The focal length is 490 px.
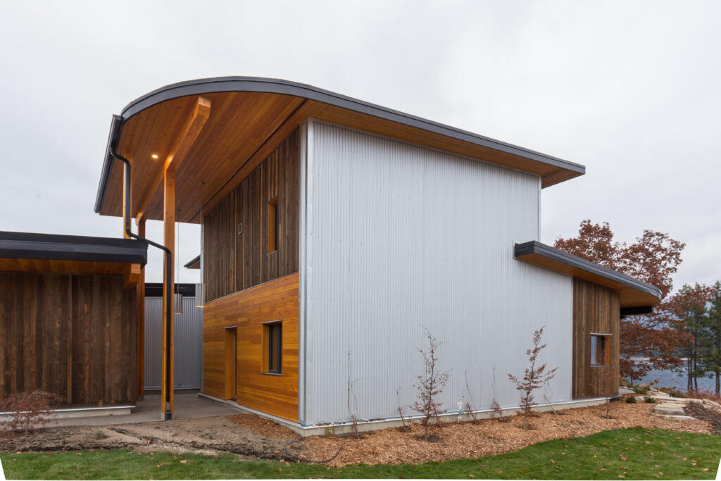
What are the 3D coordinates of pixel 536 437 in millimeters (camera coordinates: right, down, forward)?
(3116, 3497, 8750)

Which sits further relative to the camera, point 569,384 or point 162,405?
point 569,384

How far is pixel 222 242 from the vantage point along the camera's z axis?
1381 cm

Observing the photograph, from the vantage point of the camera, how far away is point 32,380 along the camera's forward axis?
985 cm

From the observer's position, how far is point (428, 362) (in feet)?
31.2

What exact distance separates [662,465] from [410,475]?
3.93 meters

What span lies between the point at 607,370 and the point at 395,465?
882 centimetres

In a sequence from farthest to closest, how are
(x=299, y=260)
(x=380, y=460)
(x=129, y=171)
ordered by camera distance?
(x=129, y=171) > (x=299, y=260) > (x=380, y=460)

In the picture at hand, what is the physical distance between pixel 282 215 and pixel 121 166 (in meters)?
4.34

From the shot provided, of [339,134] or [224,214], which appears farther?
[224,214]

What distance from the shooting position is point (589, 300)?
42.5ft

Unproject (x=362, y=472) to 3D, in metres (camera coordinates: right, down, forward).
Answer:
(0.02, 3.04, 6.46)

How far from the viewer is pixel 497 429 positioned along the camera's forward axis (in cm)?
921

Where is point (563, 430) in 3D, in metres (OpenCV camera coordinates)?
(3.87, 3.63, 9.41)

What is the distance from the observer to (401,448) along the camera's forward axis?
7430 mm

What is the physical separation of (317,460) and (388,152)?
5725mm

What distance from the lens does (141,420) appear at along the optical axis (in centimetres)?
938

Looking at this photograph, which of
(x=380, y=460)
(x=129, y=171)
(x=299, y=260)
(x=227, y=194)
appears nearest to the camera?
(x=380, y=460)

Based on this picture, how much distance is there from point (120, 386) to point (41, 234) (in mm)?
3686

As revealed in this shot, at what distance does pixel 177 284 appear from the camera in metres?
12.4

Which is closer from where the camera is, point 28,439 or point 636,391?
point 28,439

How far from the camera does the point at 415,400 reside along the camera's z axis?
9391 mm

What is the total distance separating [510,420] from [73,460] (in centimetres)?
790
